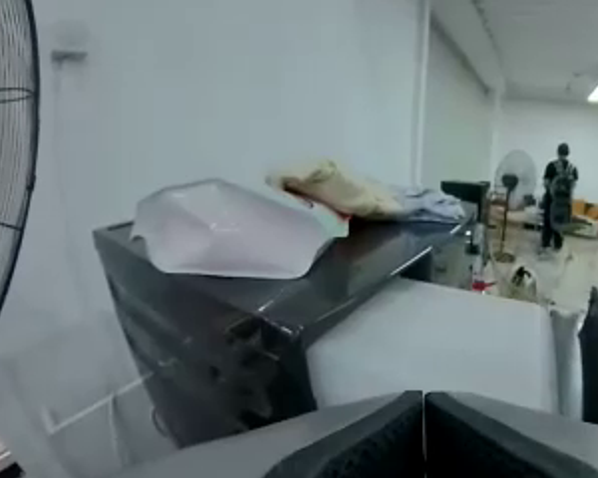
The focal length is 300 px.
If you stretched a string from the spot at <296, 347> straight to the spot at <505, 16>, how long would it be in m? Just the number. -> 3.92
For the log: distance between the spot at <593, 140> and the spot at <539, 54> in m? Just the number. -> 2.01
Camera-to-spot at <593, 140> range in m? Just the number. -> 3.34
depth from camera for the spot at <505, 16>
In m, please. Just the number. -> 2.33
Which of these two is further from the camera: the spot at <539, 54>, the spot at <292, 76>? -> spot at <539, 54>
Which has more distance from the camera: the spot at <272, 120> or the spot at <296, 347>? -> spot at <272, 120>
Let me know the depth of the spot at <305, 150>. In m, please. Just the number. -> 1.28
